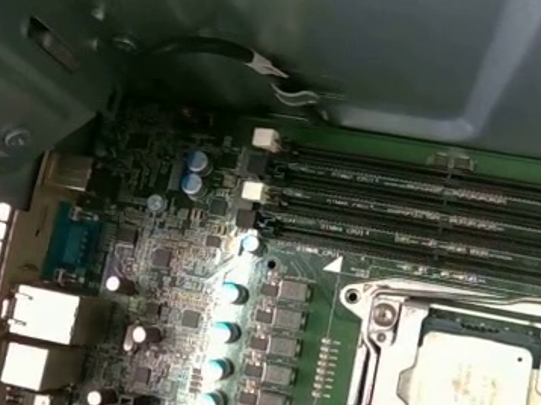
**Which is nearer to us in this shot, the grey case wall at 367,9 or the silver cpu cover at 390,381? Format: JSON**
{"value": "grey case wall"}

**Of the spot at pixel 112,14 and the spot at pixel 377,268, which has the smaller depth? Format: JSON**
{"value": "spot at pixel 112,14"}

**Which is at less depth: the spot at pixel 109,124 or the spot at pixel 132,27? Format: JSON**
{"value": "spot at pixel 132,27"}

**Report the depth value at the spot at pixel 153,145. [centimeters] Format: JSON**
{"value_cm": 24.6}

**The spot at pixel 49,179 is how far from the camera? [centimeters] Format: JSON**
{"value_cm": 22.1}

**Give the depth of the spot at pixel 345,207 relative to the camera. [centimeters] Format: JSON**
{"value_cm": 22.4}

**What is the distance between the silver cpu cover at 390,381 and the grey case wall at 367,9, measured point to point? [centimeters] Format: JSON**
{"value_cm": 12.4}

